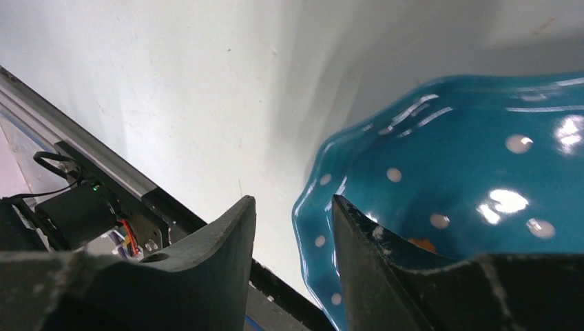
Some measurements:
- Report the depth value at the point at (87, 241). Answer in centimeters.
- 32.1 cm
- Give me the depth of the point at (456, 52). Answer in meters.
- 0.113 m
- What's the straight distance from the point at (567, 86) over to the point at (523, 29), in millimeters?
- 24 mm
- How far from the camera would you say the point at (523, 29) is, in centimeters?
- 10.0 cm
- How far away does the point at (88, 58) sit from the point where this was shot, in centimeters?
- 26.0 cm
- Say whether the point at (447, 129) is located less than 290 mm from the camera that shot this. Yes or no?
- Yes
